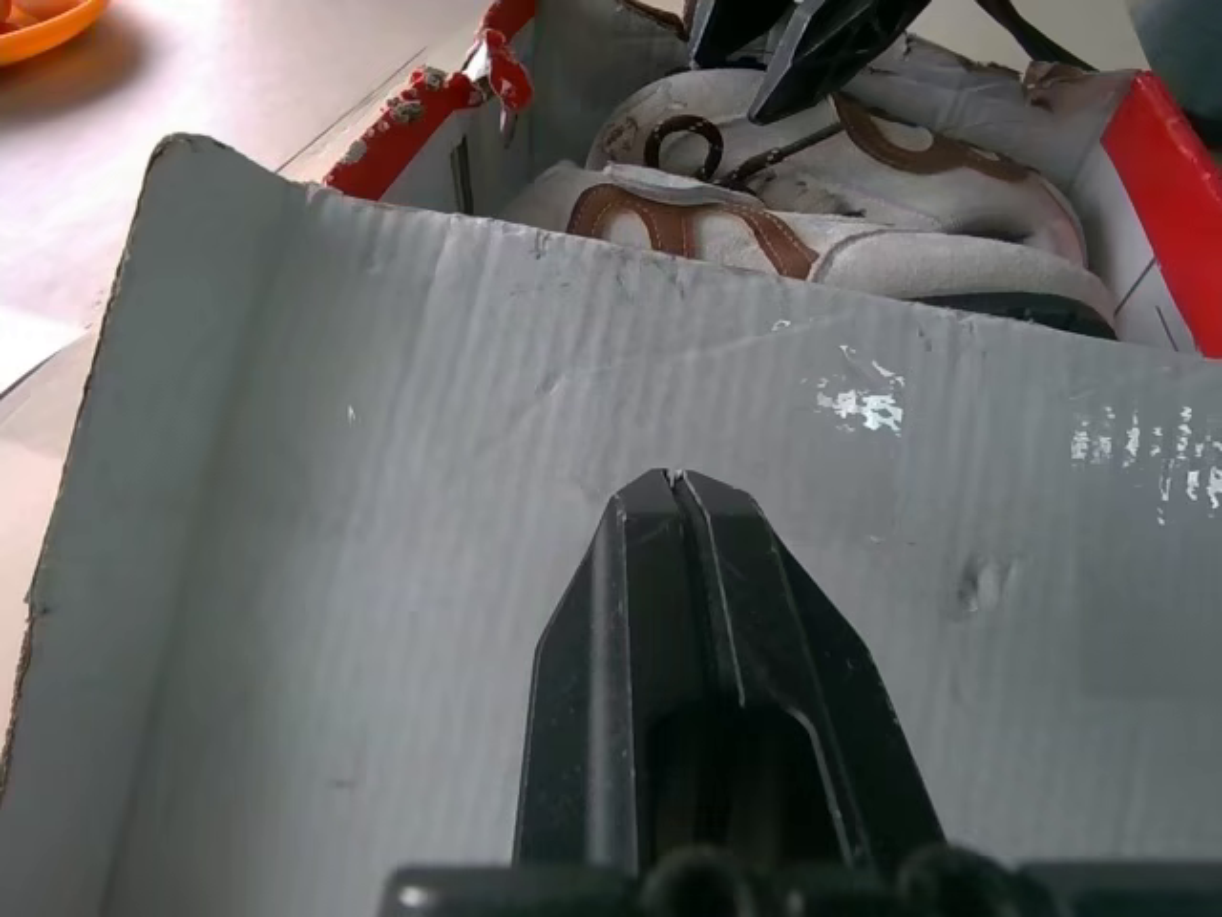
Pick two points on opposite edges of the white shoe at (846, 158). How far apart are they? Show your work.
Physical size ≈ 12.9 cm
Opposite edges: (618, 107), (1069, 208)
Size in the image = √((1069 - 618)² + (208 - 107)²) = 462 px
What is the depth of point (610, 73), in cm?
22.5
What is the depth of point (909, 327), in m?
0.126
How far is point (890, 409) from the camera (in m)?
0.125
